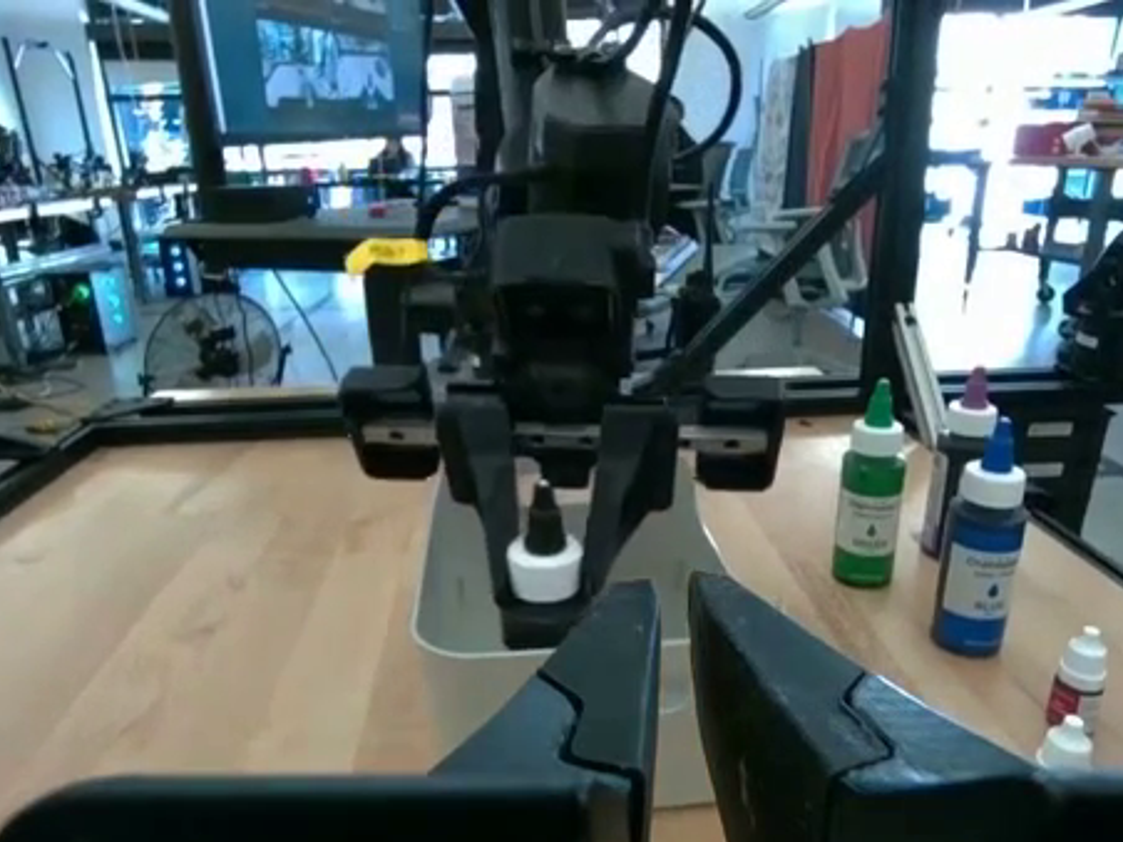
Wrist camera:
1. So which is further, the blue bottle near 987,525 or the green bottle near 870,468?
The green bottle
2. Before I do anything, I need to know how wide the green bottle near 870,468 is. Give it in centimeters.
3.4 cm
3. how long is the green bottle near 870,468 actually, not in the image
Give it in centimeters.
12.0 cm
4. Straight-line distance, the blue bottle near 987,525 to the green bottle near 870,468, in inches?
3.1 in
